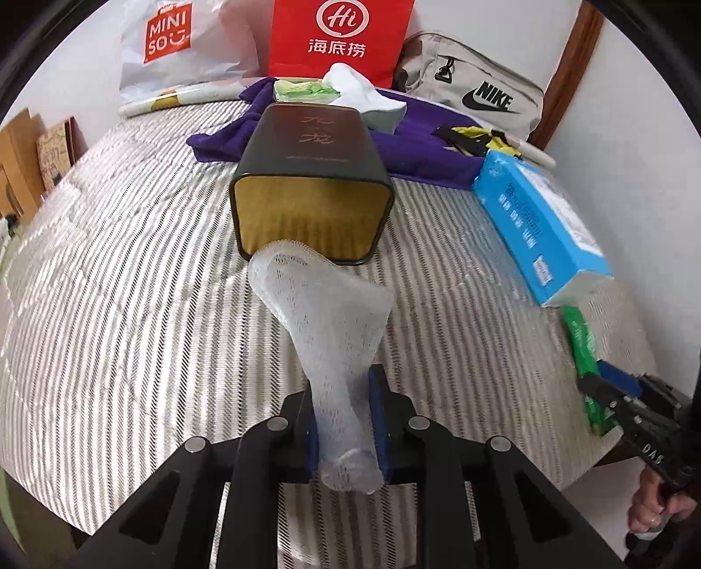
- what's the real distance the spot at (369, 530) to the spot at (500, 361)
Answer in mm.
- About 127 millimetres
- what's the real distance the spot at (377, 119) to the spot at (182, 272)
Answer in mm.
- About 216 millimetres
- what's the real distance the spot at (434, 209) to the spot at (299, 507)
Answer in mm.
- About 239 millimetres
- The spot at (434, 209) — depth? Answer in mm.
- About 222 millimetres
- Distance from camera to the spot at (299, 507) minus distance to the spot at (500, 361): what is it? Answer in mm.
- About -59 millimetres
